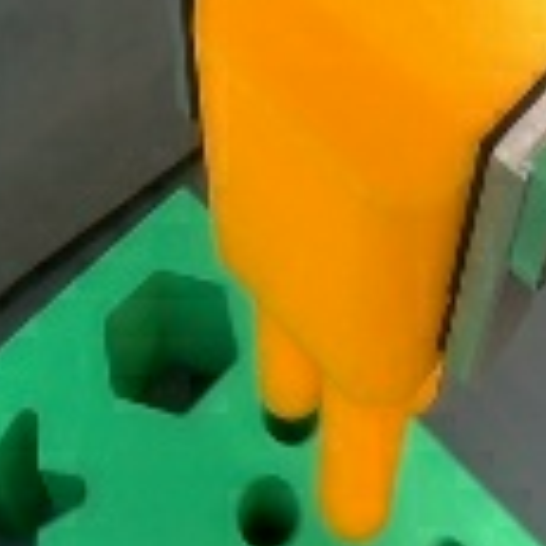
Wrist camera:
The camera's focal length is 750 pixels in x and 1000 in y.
the hexagon cutout located at (163, 334) depth (from camera) = 32.1 centimetres
measured depth of the surface at (249, 458) = 25.8 centimetres
distance camera to the surface at (59, 462) = 25.7 centimetres
range to the surface at (424, 325) = 13.3 centimetres
camera depth of the surface at (401, 87) = 12.1 centimetres
the surface at (396, 367) camera range = 13.8 centimetres
the surface at (401, 87)–the hexagon cutout located at (163, 334) distance = 21.4 centimetres
